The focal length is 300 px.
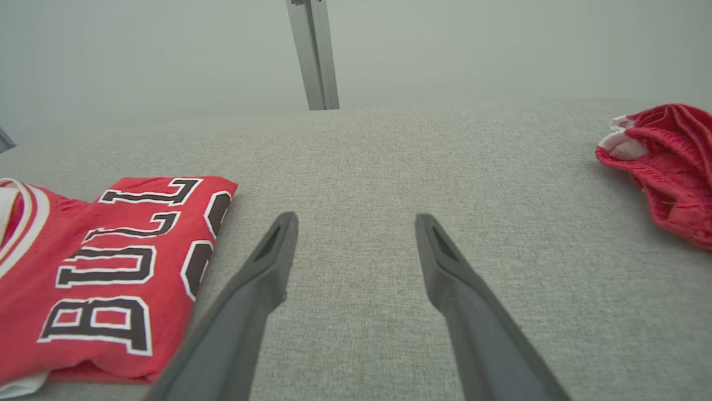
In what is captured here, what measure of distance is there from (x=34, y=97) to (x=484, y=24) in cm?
115.8

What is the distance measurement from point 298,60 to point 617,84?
677 millimetres

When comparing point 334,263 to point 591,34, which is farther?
point 591,34

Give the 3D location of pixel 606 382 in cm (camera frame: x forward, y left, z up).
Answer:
(13.6, -11.6, -8.4)

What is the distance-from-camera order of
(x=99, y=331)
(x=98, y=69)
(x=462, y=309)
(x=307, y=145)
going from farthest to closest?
(x=98, y=69) > (x=307, y=145) > (x=99, y=331) > (x=462, y=309)

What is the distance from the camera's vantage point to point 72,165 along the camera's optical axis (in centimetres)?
34.8

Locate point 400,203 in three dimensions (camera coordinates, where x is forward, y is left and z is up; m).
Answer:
(0.232, -0.034, -0.002)

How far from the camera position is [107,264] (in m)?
0.168

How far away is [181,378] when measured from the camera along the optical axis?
0.177ft

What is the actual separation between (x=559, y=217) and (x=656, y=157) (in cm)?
8.8

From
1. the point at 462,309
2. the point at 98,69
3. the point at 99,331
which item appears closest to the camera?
the point at 462,309

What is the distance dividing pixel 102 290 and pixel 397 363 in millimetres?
164

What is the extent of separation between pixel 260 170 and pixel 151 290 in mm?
150

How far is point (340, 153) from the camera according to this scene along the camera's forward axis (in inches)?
11.61

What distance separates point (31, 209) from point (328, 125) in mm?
280

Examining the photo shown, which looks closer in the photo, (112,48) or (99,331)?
(99,331)

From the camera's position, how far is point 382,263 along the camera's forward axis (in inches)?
7.56

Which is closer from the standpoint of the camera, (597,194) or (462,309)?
(462,309)

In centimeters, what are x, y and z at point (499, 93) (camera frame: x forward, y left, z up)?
(65.2, -31.2, 23.2)

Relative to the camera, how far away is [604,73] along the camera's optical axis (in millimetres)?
607

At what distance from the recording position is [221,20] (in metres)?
0.605

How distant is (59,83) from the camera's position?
2.362ft

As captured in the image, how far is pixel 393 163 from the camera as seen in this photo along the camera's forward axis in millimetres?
273
